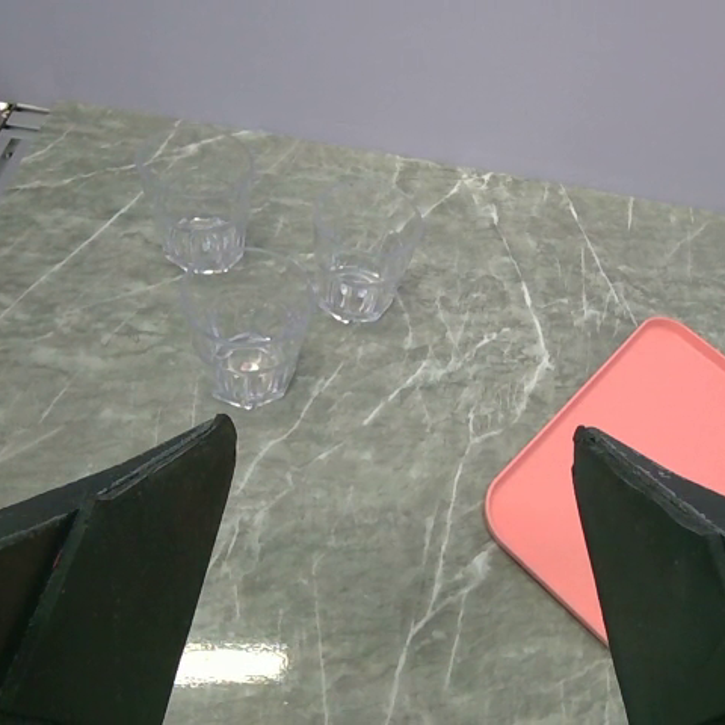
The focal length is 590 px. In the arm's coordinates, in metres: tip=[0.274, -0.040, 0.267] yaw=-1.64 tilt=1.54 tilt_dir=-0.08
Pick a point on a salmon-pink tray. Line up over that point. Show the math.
Salmon-pink tray: at (671, 396)
Going straight down, the gripper lands at: (313, 651)
Gap right in the image ≈ 0.288 m
Gap up in the image ≈ 0.226 m
Image right, in the arm's axes = (cos(yaw), sin(yaw)) = (cos(-1.64), sin(-1.64)) = (-0.069, -0.998)
Image up, in the arm's axes = (-sin(yaw), cos(yaw)) = (0.998, -0.069)
Move = gap right × image right + gap up × image up = 0.288 × (-0.069, -0.998) + 0.226 × (0.998, -0.069) = (0.206, -0.303) m
New position = tip + move = (0.274, -0.040) + (0.206, -0.303) = (0.480, -0.343) m
Length of the move = √(0.206² + (-0.303)²) = 0.366 m
Lined up before the move (within 0.02 m)? 0.366 ≥ 0.02, so no
